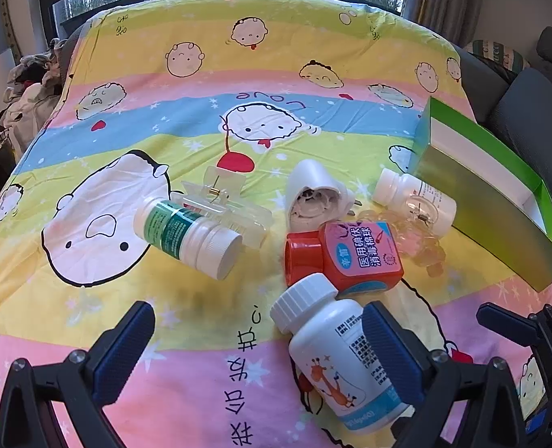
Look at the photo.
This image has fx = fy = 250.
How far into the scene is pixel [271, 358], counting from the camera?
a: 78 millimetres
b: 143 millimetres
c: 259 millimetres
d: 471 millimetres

b

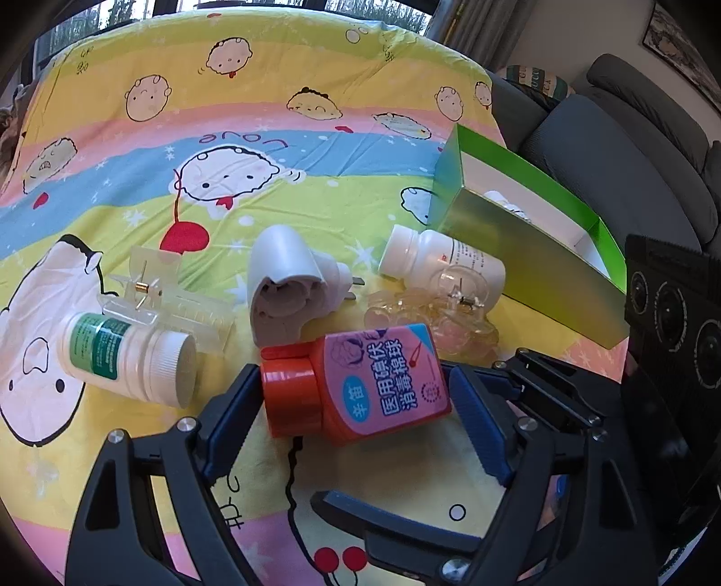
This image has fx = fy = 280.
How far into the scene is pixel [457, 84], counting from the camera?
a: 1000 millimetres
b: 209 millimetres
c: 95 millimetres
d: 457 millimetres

d

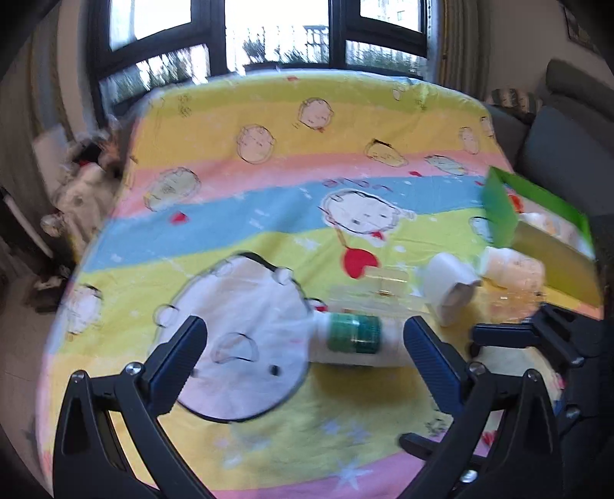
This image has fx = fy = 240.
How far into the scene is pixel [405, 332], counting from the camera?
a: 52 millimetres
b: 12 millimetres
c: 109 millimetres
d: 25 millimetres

c

